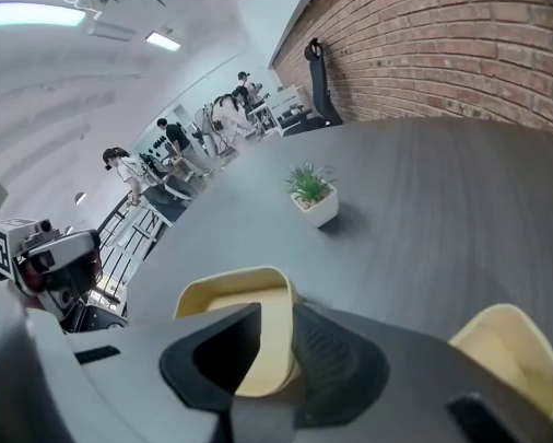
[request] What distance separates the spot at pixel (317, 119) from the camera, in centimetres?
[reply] 150.7
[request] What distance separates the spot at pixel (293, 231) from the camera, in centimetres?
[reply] 25.7
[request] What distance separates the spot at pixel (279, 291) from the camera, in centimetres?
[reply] 18.7
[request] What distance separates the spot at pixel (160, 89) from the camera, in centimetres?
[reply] 320.7
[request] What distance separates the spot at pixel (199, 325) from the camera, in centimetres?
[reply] 6.5
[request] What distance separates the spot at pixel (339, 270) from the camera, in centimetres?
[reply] 18.1
